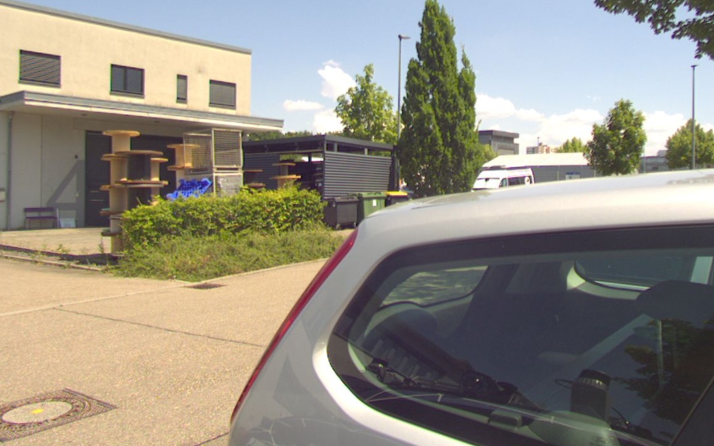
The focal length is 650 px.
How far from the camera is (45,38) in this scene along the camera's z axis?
1070 inches

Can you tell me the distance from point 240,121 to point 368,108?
677 cm

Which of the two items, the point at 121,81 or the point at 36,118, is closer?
the point at 36,118

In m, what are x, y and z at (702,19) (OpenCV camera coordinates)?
(5.45, -3.11, 10.00)

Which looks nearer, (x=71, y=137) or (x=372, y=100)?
(x=71, y=137)

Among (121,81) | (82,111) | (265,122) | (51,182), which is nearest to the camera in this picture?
(82,111)

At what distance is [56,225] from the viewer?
27657mm

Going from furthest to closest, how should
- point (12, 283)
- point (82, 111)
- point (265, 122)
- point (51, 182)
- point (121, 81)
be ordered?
point (265, 122) > point (121, 81) > point (51, 182) > point (82, 111) > point (12, 283)

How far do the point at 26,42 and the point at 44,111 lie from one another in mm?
3411

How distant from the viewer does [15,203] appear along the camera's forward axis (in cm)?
2674

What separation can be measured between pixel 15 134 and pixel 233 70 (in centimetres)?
1123

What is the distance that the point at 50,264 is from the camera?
15.0 metres

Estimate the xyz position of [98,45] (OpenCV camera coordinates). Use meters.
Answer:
(-11.51, -7.72, 28.77)

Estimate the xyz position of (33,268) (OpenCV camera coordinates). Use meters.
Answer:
(-7.21, 0.97, 14.74)

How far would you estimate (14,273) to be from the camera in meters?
13.5

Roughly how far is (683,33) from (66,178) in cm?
2524

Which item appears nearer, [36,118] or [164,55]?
[36,118]

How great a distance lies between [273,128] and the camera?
32.2 meters

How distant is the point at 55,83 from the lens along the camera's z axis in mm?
27682

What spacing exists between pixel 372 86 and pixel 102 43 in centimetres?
1323

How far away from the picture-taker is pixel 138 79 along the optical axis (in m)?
30.6

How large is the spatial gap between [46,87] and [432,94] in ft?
53.2

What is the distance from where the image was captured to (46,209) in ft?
90.6
